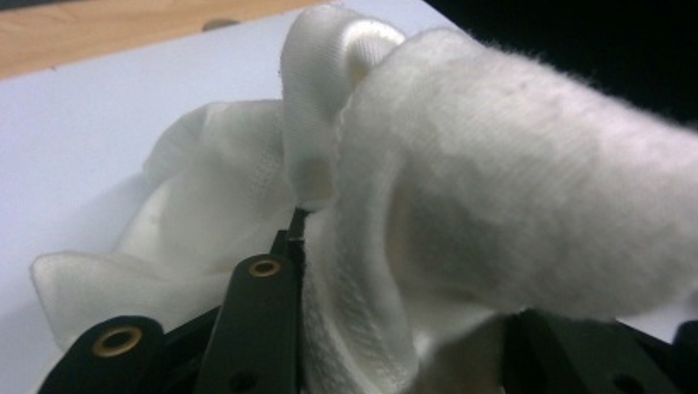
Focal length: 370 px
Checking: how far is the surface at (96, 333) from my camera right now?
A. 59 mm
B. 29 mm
A
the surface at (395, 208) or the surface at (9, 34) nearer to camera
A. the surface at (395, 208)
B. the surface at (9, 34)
A
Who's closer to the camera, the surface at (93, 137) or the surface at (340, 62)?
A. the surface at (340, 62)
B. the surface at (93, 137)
A
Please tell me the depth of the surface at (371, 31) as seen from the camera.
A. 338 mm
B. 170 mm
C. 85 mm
C
